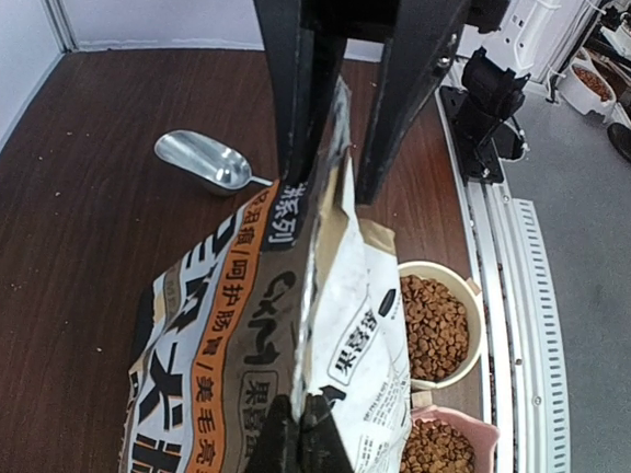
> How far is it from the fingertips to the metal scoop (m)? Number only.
0.353
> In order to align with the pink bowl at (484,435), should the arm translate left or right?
right
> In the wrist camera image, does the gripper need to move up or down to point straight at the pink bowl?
down
